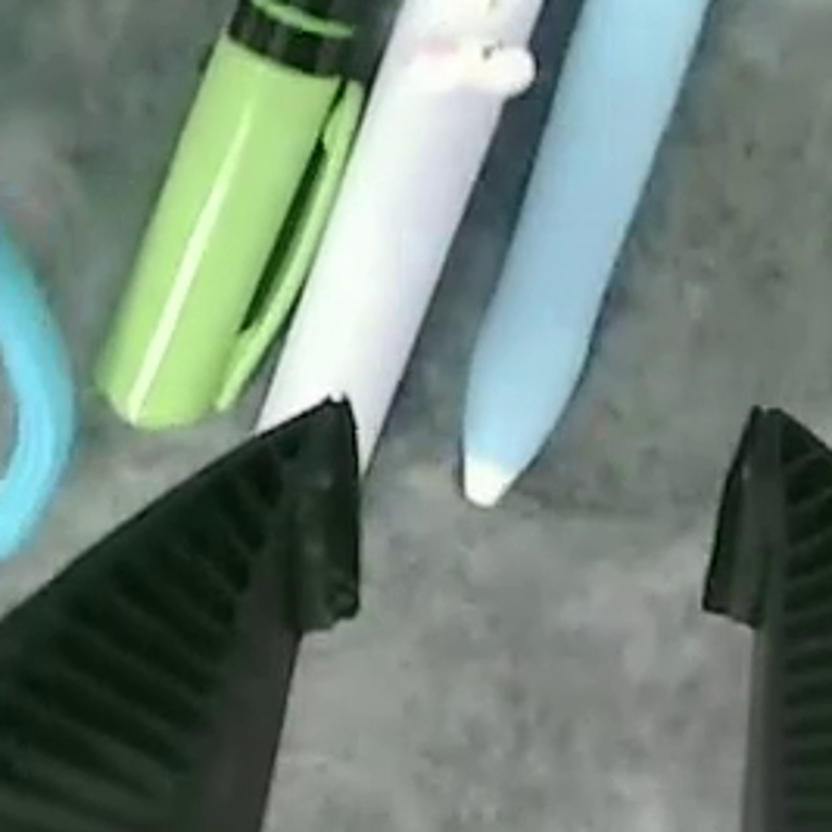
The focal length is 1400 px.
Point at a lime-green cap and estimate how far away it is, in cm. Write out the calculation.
Pixel: (213, 216)
Endpoints: (155, 221), (304, 275)
Span in pixels = sqrt((304 - 155)^2 + (275 - 221)^2) = 158 px
Real span: about 1.5 cm
Distance from the camera = focal length * real span / span in pixels = 1400 * 1.5 / 158 = 13.3 cm
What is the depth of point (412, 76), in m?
0.129
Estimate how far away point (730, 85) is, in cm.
13.8
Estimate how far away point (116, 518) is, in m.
0.153
